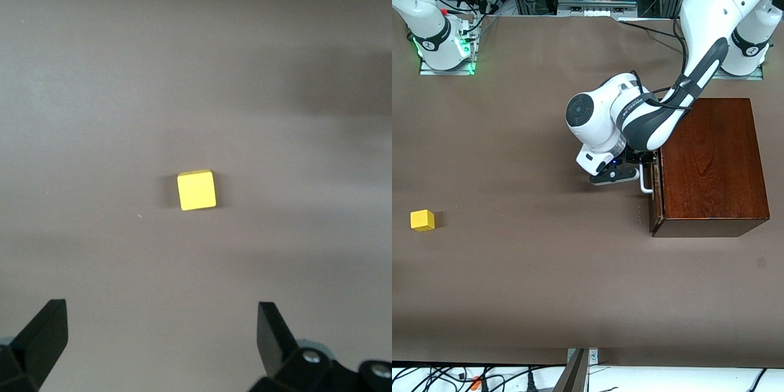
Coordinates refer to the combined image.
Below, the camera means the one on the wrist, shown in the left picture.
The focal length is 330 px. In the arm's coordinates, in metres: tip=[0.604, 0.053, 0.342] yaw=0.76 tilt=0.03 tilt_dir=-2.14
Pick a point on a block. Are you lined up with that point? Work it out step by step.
Block: at (195, 191)
Spot straight below the gripper: (183, 208)
Offset right in the image ≈ 0.016 m
Offset up in the image ≈ 0.023 m
Image right, in the arm's axes = (cos(yaw), sin(yaw)) = (cos(0.76), sin(0.76)) = (0.725, 0.689)
Image up, in the arm's axes = (-sin(yaw), cos(yaw)) = (-0.689, 0.725)
Move = offset right × image right + offset up × image up = 0.016 × (0.725, 0.689) + 0.023 × (-0.689, 0.725) = (-0.004, 0.028) m
New position = tip + move = (0.604, 0.053) + (-0.004, 0.028) = (0.600, 0.081) m
Distance to move = √((-0.004)² + 0.028²) = 0.028 m
Lined up (within 0.02 m)? 0.028 ≥ 0.02, so no
